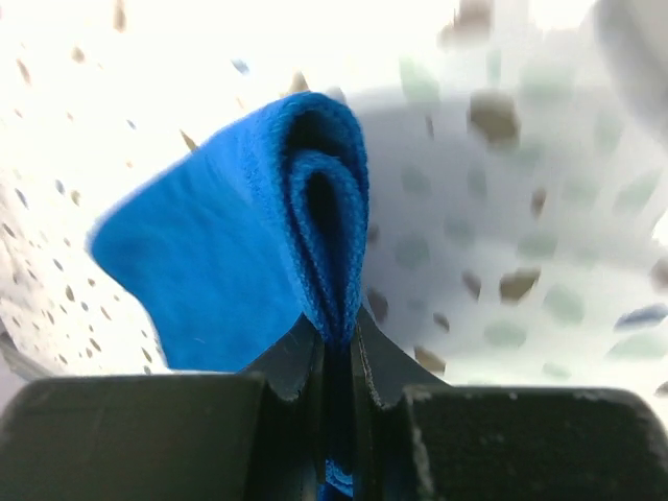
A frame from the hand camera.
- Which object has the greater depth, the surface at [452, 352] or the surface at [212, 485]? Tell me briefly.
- The surface at [452, 352] lies farther out.
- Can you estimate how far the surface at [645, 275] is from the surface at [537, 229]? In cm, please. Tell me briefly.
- Just about 4.1 centimeters.
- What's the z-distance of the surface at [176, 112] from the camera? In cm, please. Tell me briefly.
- That's 24.0 centimeters.
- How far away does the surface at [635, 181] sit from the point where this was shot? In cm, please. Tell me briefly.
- Looks like 14.0 centimeters.
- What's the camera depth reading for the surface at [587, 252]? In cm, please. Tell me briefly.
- That's 15.8 centimeters.
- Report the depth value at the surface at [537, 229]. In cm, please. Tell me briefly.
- That's 16.4 centimeters.
